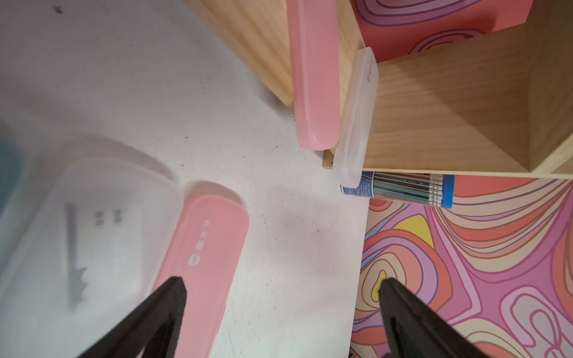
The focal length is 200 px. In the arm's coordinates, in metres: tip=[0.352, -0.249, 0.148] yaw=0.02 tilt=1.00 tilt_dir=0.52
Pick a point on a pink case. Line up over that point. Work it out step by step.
Pink case: pixel (203, 252)
Where the gripper would land: (170, 235)
Error right in the picture ≈ 0.025 m
Error up in the picture ≈ -0.021 m
Picture right, in the arm's axes = (cos(yaw), sin(yaw)) = (cos(0.02), sin(0.02)) = (1.000, 0.020)
Picture up, in the arm's axes = (-sin(yaw), cos(yaw)) = (-0.020, 1.000)
Move = error right × picture right + error up × picture up = 0.025 × (1.000, 0.020) + (-0.021) × (-0.020, 1.000) = (0.025, -0.021) m
Goal = tip + move = (0.352, -0.249) + (0.025, -0.021) = (0.377, -0.270) m
Distance to move = √(0.025² + (-0.021)²) = 0.033 m
Lined up to begin with (within 0.02 m)? 0.033 ≥ 0.02, so no
